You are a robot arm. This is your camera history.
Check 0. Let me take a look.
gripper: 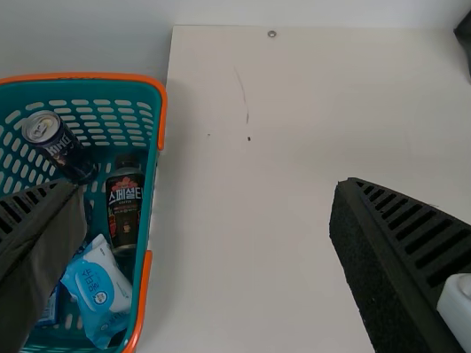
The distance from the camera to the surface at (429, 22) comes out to 23 in.
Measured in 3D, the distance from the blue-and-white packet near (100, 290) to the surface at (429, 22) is 27 in.
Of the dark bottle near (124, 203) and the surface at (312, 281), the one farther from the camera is the dark bottle near (124, 203).
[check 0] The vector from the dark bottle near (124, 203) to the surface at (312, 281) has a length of 12 in.
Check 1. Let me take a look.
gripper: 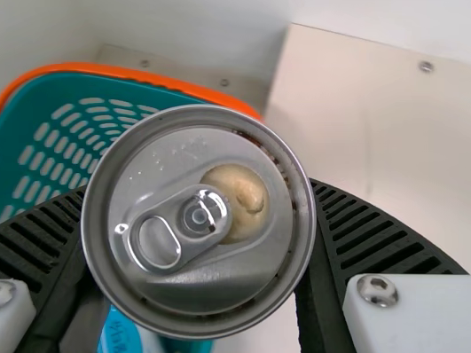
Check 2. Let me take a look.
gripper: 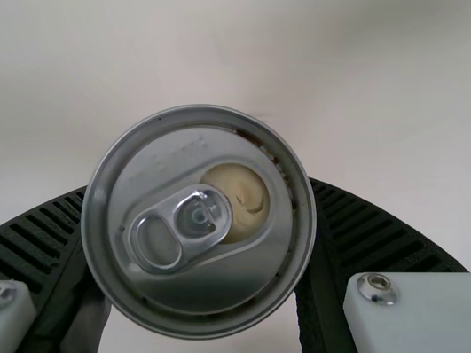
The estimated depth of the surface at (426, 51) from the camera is 15 in.
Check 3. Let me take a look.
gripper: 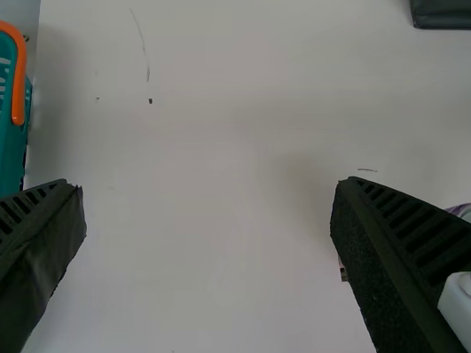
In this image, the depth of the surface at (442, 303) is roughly 3 in.
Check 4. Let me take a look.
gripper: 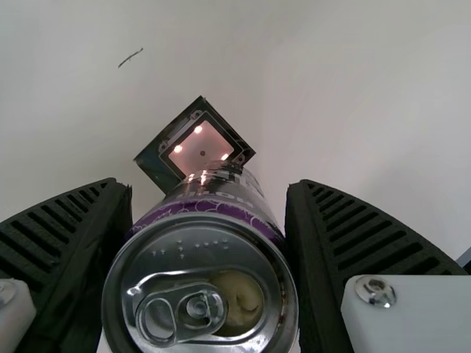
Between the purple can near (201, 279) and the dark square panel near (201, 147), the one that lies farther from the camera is the dark square panel.
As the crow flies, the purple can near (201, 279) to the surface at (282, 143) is 7 in.
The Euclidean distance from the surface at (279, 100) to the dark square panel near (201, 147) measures 3 in.
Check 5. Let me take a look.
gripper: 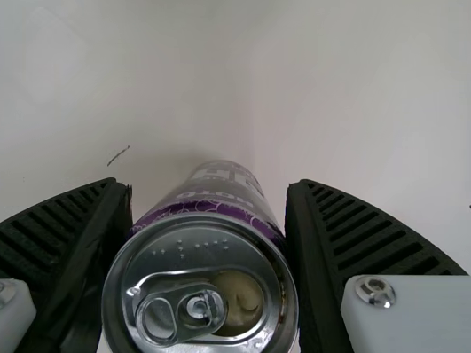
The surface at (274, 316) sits 4 in from the camera.
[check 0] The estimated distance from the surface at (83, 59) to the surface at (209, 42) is 10 in.
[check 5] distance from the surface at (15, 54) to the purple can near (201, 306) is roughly 10 in
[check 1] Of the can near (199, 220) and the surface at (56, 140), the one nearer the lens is the can near (199, 220).
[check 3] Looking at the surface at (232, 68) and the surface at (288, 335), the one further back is the surface at (232, 68).
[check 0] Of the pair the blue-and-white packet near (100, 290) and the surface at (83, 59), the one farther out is the surface at (83, 59).
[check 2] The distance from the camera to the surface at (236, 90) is 14 in.
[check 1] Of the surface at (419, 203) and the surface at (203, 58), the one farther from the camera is the surface at (203, 58).
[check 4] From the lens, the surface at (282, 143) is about 10 in away.
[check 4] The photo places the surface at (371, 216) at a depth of 4 in.
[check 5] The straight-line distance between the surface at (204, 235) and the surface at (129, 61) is 8 in.
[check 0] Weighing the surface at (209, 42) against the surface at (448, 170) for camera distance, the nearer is the surface at (448, 170).
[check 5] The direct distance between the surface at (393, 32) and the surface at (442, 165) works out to 4 in.
